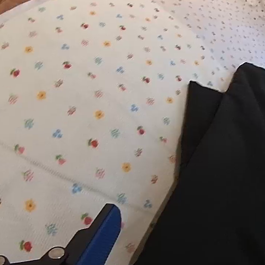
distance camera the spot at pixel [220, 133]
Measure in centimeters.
about 20.8 cm
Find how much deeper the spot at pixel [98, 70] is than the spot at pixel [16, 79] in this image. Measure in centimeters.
about 3.9 cm
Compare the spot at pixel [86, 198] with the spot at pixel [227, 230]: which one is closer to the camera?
the spot at pixel [86, 198]
